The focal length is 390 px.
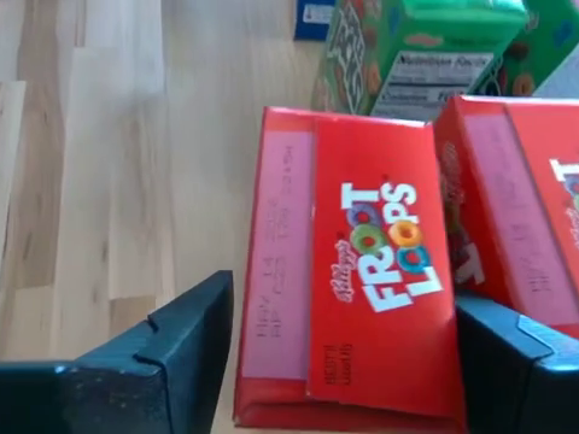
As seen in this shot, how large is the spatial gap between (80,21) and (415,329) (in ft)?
1.754

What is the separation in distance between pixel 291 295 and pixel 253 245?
13 mm

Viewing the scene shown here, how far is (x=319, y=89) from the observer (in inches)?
9.06

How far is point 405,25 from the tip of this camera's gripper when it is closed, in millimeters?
85

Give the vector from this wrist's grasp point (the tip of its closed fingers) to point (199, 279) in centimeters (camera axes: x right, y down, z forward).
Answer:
(-5.5, 1.3, 8.8)

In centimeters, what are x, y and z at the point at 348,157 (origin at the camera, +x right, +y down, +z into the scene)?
(1.4, -1.4, 9.2)

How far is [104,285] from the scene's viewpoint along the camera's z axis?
33.3cm

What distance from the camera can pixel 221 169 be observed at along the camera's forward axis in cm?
22.6

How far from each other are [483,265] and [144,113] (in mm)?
398

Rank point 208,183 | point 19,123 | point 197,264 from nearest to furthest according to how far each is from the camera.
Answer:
point 197,264 < point 208,183 < point 19,123

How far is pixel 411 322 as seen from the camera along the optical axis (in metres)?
0.074

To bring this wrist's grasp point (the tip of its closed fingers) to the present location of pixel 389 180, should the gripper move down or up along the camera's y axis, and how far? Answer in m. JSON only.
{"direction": "up", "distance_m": 0.027}

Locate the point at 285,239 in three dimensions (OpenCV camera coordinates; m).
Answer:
(-0.001, 0.005, 0.083)

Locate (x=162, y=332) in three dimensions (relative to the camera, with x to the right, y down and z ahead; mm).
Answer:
(-22, 20, 68)

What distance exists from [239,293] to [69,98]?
34.0 centimetres

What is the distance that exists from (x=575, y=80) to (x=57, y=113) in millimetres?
433

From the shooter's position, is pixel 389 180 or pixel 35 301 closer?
pixel 389 180

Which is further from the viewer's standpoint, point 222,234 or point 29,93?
point 29,93

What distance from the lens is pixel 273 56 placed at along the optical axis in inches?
10.61

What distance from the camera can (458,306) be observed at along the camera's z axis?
7.9cm

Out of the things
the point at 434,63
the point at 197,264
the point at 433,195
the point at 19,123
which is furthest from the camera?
the point at 19,123

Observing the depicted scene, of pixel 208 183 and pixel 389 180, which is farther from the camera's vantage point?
pixel 208 183

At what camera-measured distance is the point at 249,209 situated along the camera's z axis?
0.217 metres

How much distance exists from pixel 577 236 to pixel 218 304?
0.082 m

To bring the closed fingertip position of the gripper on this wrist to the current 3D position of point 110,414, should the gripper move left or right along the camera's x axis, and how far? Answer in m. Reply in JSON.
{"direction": "left", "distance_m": 0.031}

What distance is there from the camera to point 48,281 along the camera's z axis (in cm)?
32.8

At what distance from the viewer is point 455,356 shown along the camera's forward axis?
7.2 cm
